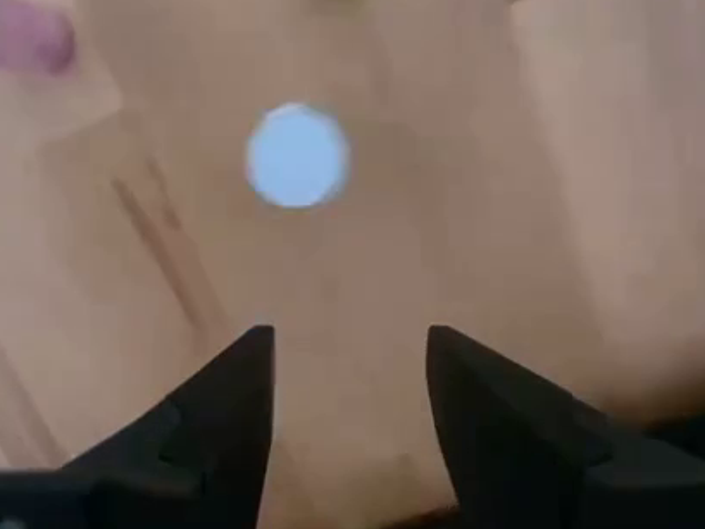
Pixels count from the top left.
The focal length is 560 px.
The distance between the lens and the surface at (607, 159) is 21 cm.
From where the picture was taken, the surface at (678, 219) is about 22 cm away.
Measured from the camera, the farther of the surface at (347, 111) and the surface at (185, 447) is the surface at (347, 111).
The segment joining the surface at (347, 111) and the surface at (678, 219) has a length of 13 cm.
